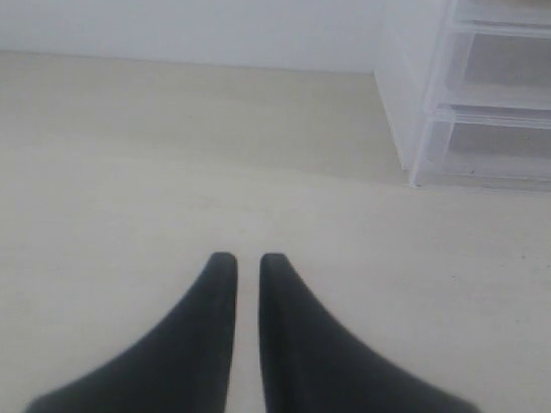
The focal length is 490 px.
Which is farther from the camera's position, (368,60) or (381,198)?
(368,60)

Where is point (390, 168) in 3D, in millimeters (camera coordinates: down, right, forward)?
(-37, 110, 479)

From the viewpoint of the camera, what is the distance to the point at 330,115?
561mm

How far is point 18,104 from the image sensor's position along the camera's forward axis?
1.800 ft

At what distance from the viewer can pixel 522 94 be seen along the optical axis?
1.331ft

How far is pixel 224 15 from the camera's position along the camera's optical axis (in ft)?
1.98

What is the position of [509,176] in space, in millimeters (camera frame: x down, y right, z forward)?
(-28, 213, 464)

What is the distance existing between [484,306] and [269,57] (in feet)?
1.38

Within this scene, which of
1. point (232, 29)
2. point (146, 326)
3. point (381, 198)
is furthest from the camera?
point (232, 29)

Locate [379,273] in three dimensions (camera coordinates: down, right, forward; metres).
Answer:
(0.048, 0.075, 0.367)

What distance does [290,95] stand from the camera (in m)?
0.60

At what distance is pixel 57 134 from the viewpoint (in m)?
0.50

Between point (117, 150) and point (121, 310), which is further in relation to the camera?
point (117, 150)

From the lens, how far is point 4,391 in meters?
0.28

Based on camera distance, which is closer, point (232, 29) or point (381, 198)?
point (381, 198)

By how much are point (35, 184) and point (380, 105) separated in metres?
0.38

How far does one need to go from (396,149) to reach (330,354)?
453mm

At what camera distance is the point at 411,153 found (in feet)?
1.48

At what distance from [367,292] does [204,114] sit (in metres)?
0.29

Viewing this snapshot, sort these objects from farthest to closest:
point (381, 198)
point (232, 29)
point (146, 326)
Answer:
point (232, 29), point (381, 198), point (146, 326)

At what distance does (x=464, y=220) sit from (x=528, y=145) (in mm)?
94

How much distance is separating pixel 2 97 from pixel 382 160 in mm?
434

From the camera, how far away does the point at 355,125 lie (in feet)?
1.79
